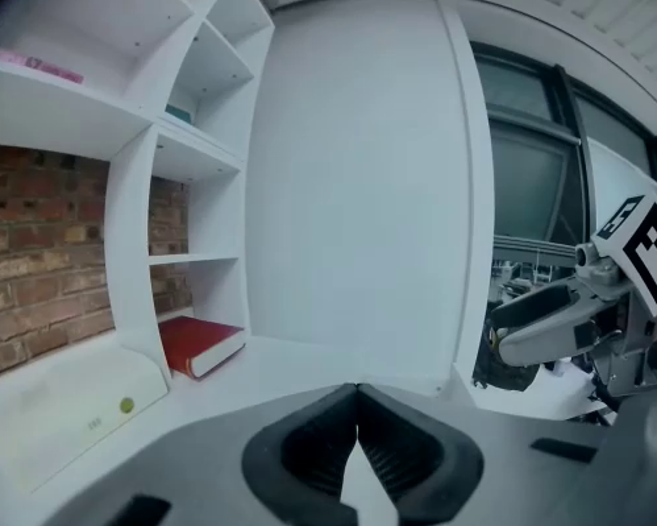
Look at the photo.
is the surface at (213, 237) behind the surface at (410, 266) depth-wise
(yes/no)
No.
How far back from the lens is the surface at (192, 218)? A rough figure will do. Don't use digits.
Twenty-four inches.
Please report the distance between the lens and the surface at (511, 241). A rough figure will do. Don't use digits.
Thirty-three inches.
